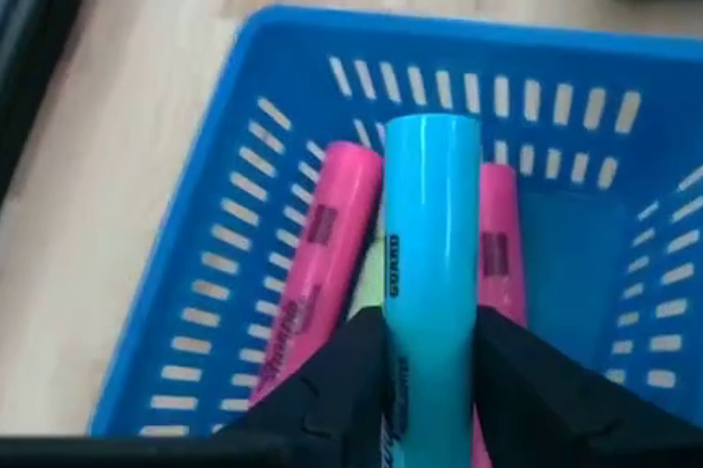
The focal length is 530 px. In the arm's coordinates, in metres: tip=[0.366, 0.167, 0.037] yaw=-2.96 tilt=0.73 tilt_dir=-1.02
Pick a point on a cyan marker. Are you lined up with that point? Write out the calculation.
Cyan marker: pixel (426, 269)
Going straight down, the gripper lands at: (430, 334)
Error right in the image: about 0.004 m
Error up in the image: about 0.007 m
Image right, in the arm's axes = (cos(yaw), sin(yaw)) = (cos(-2.96), sin(-2.96)) = (-0.984, -0.181)
Image up, in the arm's axes = (-sin(yaw), cos(yaw)) = (0.181, -0.984)
Move = error right * image right + error up * image up = 0.004 * (-0.984, -0.181) + 0.007 * (0.181, -0.984) = (-0.003, -0.008) m
Target = tip + move = (0.366, 0.167) + (-0.003, -0.008) = (0.363, 0.159) m
Length of the move = sqrt((-0.003)^2 + (-0.008)^2) = 0.009 m
Lined up (within 0.02 m)? 0.009 < 0.02, so yes
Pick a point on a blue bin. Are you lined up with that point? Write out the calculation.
Blue bin: pixel (672, 155)
Going straight down, the gripper lands at: (430, 334)
Error right in the image: about 0.054 m
Error up in the image: about 0.039 m
Image right, in the arm's axes = (cos(yaw), sin(yaw)) = (cos(-2.96), sin(-2.96)) = (-0.984, -0.181)
Image up, in the arm's axes = (-sin(yaw), cos(yaw)) = (0.181, -0.984)
Move = error right * image right + error up * image up = 0.054 * (-0.984, -0.181) + 0.039 * (0.181, -0.984) = (-0.046, -0.048) m
Target = tip + move = (0.366, 0.167) + (-0.046, -0.048) = (0.320, 0.119) m
Length of the move = sqrt((-0.046)^2 + (-0.048)^2) = 0.066 m
Lined up (within 0.02 m)? 0.066 >= 0.02, so no
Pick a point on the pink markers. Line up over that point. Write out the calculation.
Pink markers: pixel (313, 269)
Going straight down, the gripper lands at: (430, 334)
Error right in the image: about -0.038 m
Error up in the image: about 0.023 m
Image right, in the arm's axes = (cos(yaw), sin(yaw)) = (cos(-2.96), sin(-2.96)) = (-0.984, -0.181)
Image up, in the arm's axes = (-sin(yaw), cos(yaw)) = (0.181, -0.984)
Move = error right * image right + error up * image up = -0.038 * (-0.984, -0.181) + 0.023 * (0.181, -0.984) = (0.042, -0.016) m
Target = tip + move = (0.366, 0.167) + (0.042, -0.016) = (0.408, 0.151) m
Length of the move = sqrt(0.042^2 + (-0.016)^2) = 0.045 m
Lined up to begin with (within 0.02 m)? 0.045 >= 0.02, so no
